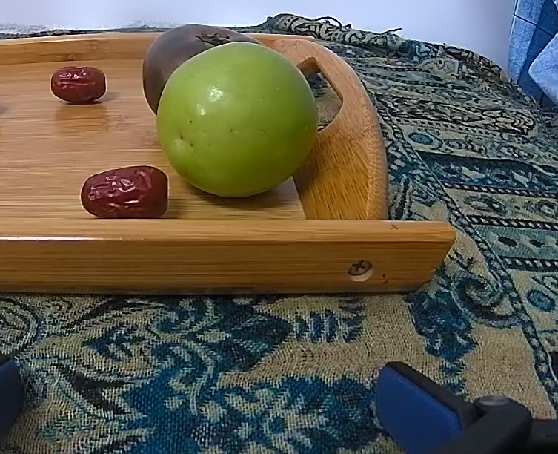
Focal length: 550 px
The surface at <296, 357> sits sixteen centimetres from the camera.
By my estimate, the surface at <479, 376> is sixteen centimetres from the camera.
The surface at <308, 63> lies at roughly thirty centimetres from the camera.
